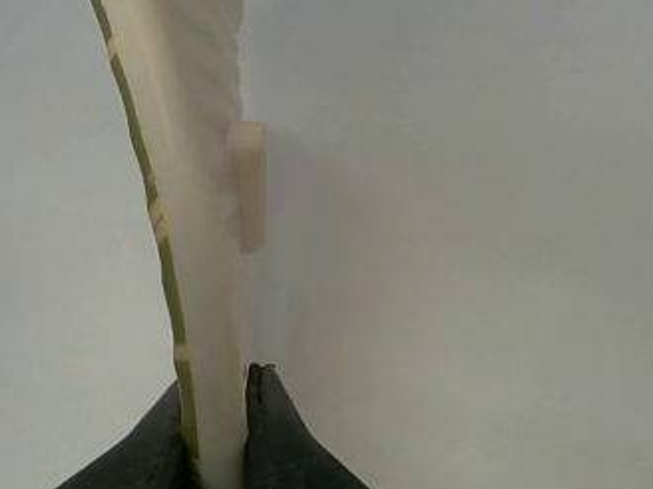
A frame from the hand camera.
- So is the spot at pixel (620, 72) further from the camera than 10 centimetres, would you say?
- Yep.
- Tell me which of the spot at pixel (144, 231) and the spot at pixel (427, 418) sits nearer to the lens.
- The spot at pixel (427, 418).
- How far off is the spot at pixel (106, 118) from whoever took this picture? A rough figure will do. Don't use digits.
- Thirty-eight centimetres.
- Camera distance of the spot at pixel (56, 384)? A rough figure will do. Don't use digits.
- Thirty-eight centimetres.
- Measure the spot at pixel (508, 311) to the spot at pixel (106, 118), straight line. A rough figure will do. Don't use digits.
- Twenty-two centimetres.
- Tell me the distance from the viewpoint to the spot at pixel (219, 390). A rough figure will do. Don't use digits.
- Ten centimetres.
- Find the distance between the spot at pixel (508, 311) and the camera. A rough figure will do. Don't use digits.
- Twenty-nine centimetres.
